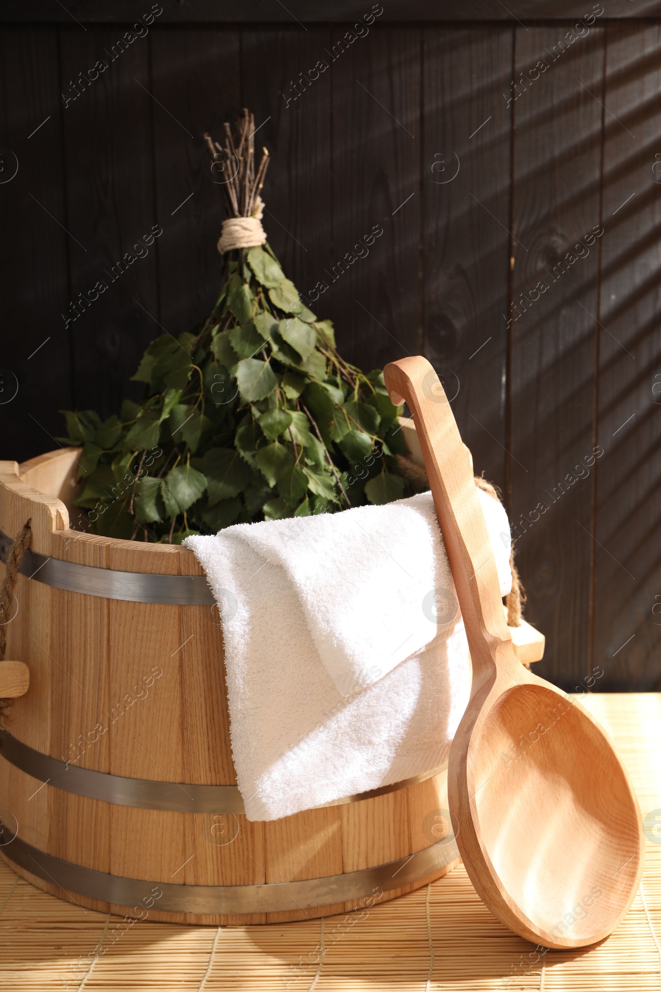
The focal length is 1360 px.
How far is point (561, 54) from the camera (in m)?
1.101
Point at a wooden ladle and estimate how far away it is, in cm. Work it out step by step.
Pixel: (522, 734)
Endpoints: (411, 361), (582, 945)
Span in pixels = √((582 - 411)² + (945 - 361)²) = 609 px
Physical span ≈ 38.8 cm
Depth = focal length · physical span / span in pixels = 1360 · 38.8 / 609 = 86.6 cm
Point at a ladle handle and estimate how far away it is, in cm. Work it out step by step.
Pixel: (455, 513)
Endpoints: (413, 358), (493, 673)
Span in pixels = √((493 - 413)² + (673 - 358)²) = 325 px
Physical span ≈ 20.7 cm
Depth = focal length · physical span / span in pixels = 1360 · 20.7 / 325 = 86.6 cm
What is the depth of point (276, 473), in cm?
95.7
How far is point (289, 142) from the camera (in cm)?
109.7
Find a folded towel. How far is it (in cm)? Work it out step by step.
Pixel: (342, 648)
Endpoints: (288, 814), (386, 505)
Span in pixels = √((386 - 288)² + (814 - 505)²) = 324 px
Physical span ≈ 19.7 cm
Depth = focal length · physical span / span in pixels = 1360 · 19.7 / 324 = 82.7 cm
